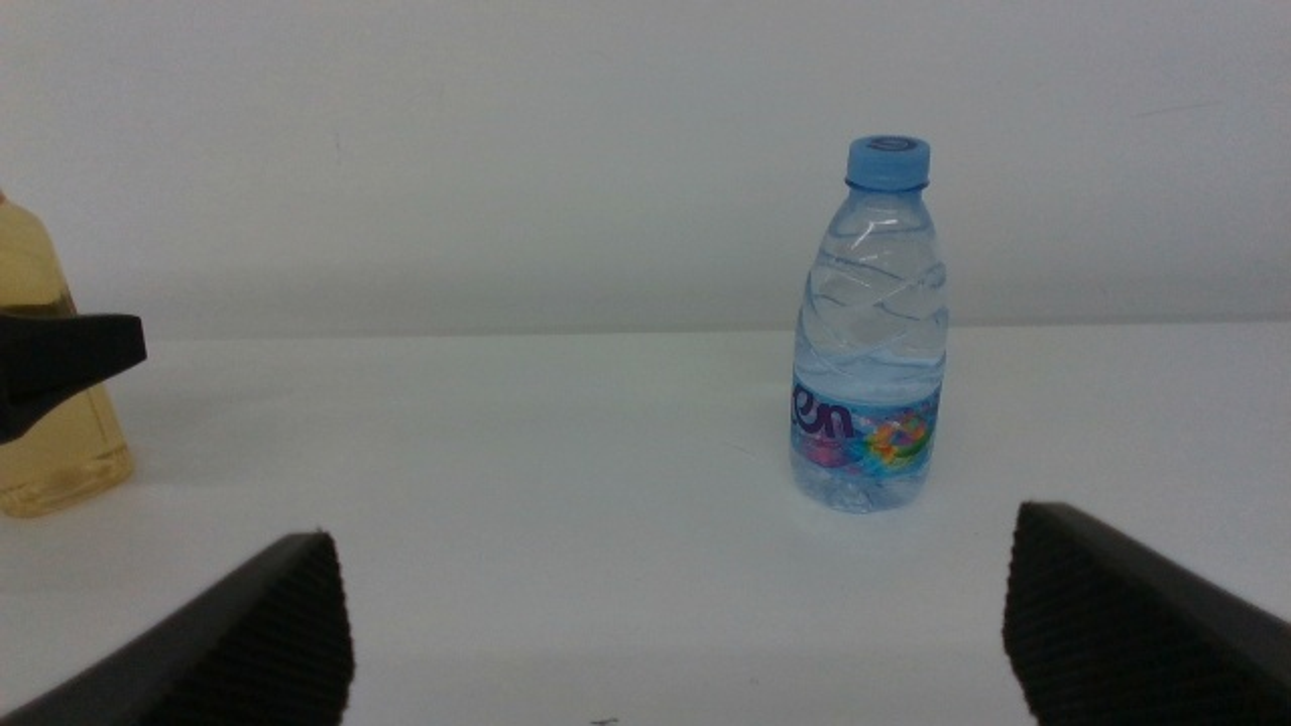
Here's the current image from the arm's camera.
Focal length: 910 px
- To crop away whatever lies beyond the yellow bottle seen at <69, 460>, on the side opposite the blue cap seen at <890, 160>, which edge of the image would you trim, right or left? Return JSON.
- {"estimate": "left"}
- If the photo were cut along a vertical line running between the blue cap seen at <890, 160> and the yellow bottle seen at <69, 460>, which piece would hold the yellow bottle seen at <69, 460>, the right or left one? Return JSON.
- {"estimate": "left"}
